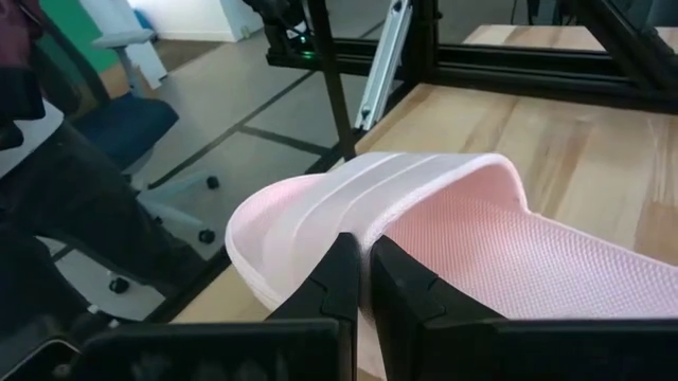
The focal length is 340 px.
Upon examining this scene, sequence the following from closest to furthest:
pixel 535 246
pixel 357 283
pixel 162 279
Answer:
pixel 357 283
pixel 535 246
pixel 162 279

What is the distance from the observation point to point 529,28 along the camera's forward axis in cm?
47.5

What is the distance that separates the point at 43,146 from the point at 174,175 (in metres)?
1.470

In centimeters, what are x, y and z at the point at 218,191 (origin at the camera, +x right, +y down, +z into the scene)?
(-58.8, 1.2, 170.9)

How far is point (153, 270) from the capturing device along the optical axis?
695 mm

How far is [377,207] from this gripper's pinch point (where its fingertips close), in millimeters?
13

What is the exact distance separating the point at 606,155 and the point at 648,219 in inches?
2.76

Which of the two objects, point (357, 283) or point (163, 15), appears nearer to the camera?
point (357, 283)

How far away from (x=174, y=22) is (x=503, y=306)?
14.148 ft

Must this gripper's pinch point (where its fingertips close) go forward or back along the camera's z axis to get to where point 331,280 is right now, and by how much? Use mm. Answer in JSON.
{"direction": "back", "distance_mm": 38}

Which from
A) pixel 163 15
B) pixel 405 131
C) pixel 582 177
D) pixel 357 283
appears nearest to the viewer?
pixel 357 283

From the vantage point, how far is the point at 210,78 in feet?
9.591

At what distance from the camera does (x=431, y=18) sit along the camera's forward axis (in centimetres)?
37.8

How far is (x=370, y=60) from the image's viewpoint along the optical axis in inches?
18.53

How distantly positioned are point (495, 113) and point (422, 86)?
0.348 feet

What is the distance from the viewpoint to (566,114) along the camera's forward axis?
12.66 inches

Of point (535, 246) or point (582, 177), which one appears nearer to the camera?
point (535, 246)

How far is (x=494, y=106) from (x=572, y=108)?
0.229 feet

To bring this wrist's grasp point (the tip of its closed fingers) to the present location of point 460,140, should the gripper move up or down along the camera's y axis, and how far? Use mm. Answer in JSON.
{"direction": "up", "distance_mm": 65}

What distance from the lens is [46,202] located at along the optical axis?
526 mm

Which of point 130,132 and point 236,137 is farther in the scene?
point 236,137

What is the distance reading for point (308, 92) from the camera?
2.336m

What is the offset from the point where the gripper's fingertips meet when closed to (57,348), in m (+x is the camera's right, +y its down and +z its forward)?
(-0.166, 0.071, 0.080)

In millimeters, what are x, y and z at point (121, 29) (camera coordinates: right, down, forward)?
(-1815, -1341, 2866)

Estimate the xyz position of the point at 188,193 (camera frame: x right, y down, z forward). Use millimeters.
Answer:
(-757, 23, 1746)

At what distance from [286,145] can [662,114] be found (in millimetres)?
1708

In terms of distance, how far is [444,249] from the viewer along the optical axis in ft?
0.514
